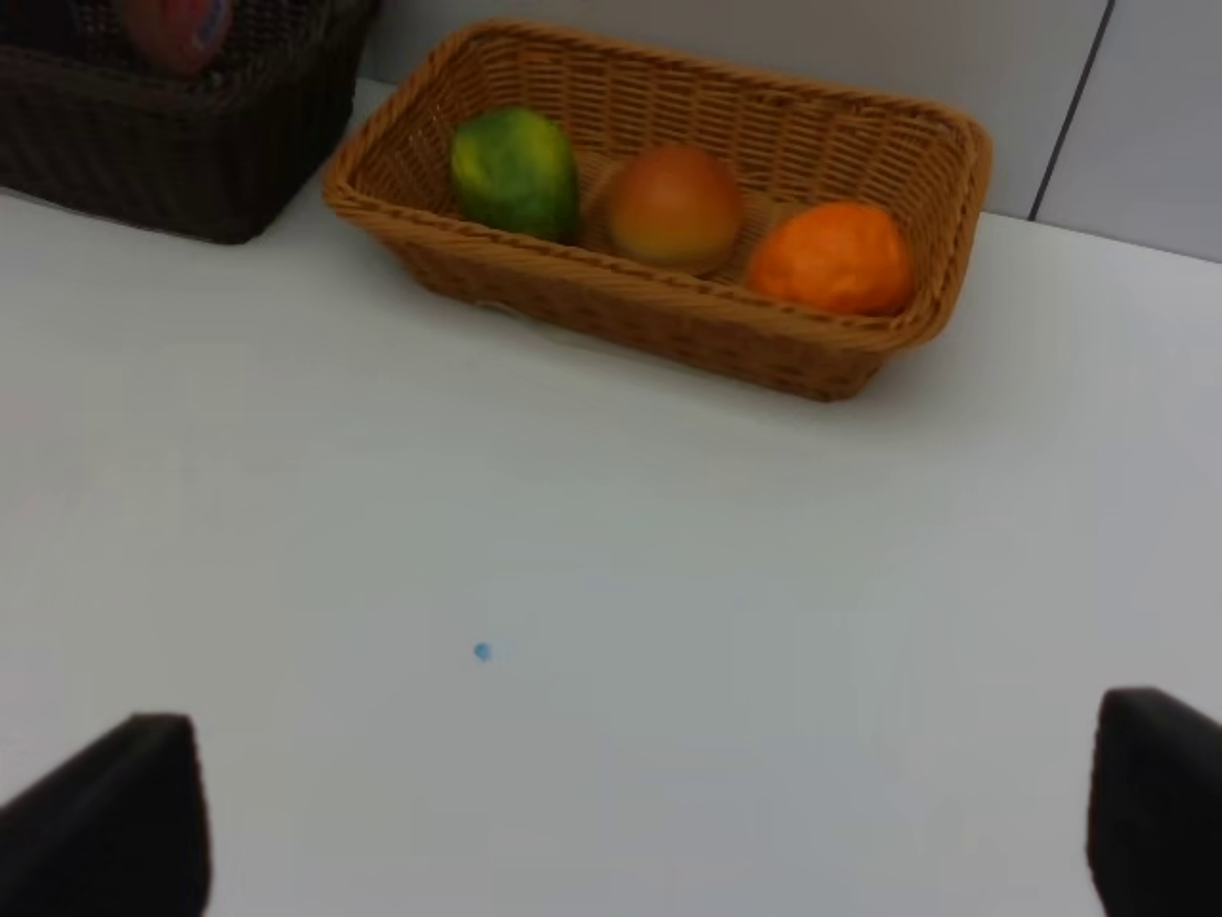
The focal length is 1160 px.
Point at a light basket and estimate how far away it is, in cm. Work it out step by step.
Position in the image: (650, 295)
Edge pixels: (367, 122), (964, 274)
Size in pixels = √((964 - 367)² + (274 - 122)²) = 616 px
Real size ≈ 28.1 cm
Distance from the camera = focal length · real size / size in pixels = 1160 · 28.1 / 616 = 52.9 cm
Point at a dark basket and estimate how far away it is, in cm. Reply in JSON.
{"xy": [182, 161], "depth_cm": 53.5}
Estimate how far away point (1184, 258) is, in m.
0.62
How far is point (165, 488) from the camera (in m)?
0.48
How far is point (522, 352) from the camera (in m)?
0.55
